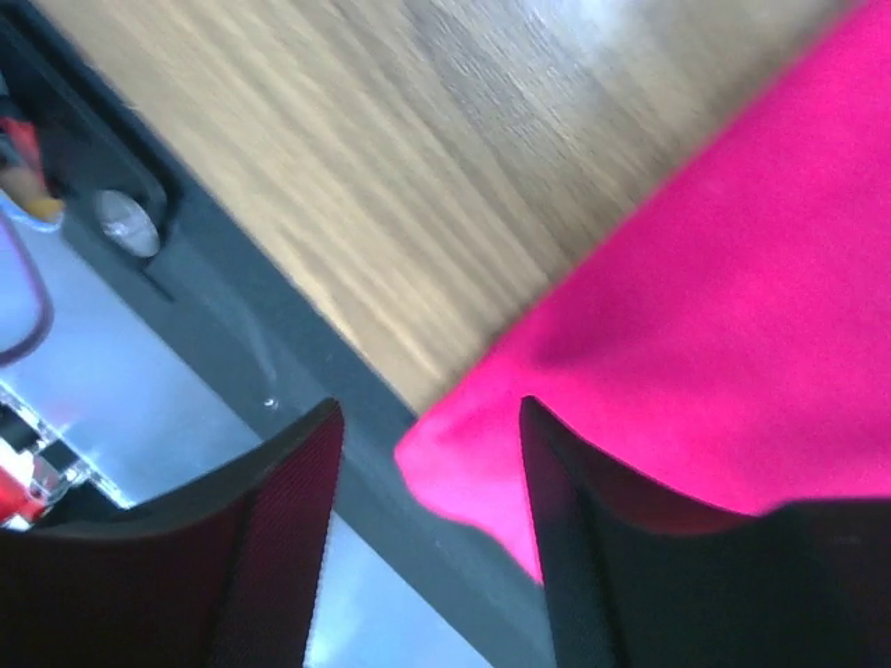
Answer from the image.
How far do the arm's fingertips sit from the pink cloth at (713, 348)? 7.4 cm
